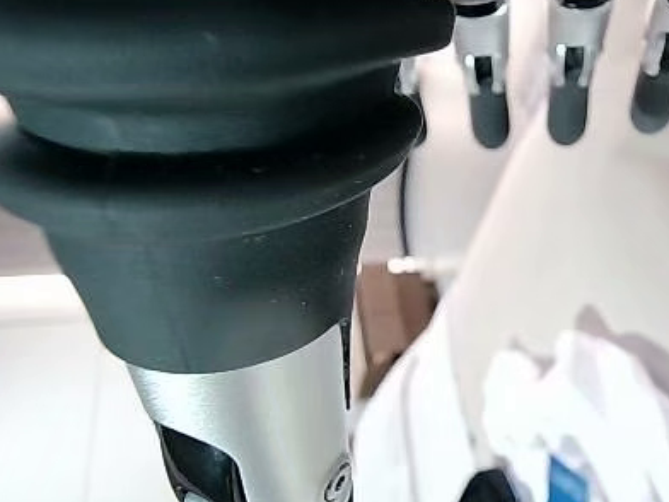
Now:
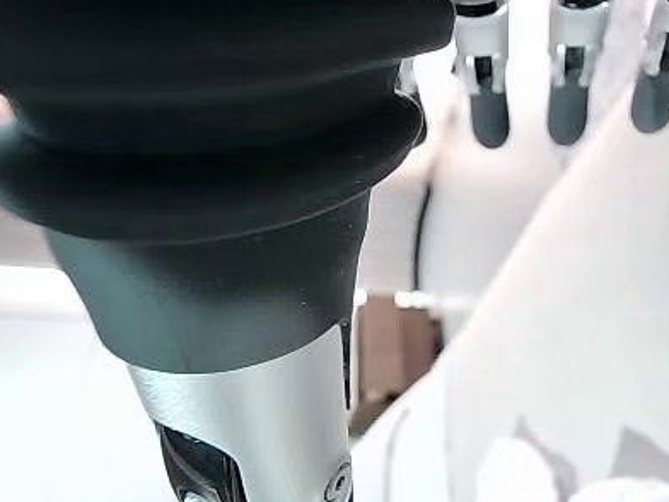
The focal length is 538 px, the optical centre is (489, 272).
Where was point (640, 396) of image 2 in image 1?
[601, 301]
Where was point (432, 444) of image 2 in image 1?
[441, 377]
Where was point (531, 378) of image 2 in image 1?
[517, 303]
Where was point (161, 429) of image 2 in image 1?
on the gripper
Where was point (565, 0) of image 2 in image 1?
on the gripper
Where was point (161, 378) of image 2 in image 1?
on the gripper
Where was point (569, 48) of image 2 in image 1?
on the gripper
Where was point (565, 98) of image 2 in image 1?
on the gripper
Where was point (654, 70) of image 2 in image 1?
on the gripper
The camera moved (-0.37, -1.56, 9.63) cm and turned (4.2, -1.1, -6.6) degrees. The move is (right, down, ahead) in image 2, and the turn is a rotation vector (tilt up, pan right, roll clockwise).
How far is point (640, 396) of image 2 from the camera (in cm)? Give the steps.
Same point in image 1: (601, 301)
Lens distortion: small
Corrected for the turn = (601, 301) rotated by (-4.2, 1.1, 6.6) degrees = (606, 354)
Shift in y = 354 - 396 = -42 px
Pixels from centre = 354 - 272 = 82 px
Depth = (focal length * move down - pixels from centre * move ahead) / shift = (538 * (-1.56) - 82 * 9.63) / (-42) = (-839.28 - 789.66) / (-42) = -1628.94 / (-42) = 38.8 cm
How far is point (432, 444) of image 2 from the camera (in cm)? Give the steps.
Same point in image 1: (441, 377)
Lens distortion: small
Corrected for the turn = (441, 377) rotated by (-4.2, 1.1, 6.6) degrees = (436, 413)
Shift in y = 413 - 444 = -31 px
Pixels from centre = 413 - 272 = 141 px
Depth = (focal length * move down - pixels from centre * move ahead) / shift = (538 * (-1.56) - 141 * 9.63) / (-31) = (-839.28 - 1357.83) / (-31) = -2197.11 / (-31) = 70.9 cm
